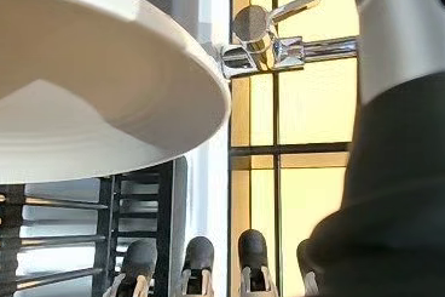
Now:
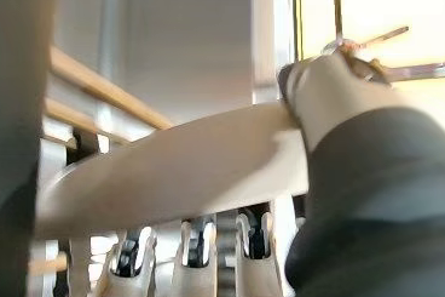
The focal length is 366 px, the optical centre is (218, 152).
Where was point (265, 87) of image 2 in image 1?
hidden
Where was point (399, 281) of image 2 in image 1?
on the gripper
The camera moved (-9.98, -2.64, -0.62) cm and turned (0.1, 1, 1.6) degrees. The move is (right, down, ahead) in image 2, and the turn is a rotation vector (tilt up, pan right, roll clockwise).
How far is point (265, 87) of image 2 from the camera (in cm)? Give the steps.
Same point in image 1: hidden, so can't triangulate
Depth ≈ 41.2 cm
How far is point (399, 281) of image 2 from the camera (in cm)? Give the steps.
Same point in image 1: it moves with the camera, so can't triangulate
Depth ≈ 4.4 cm
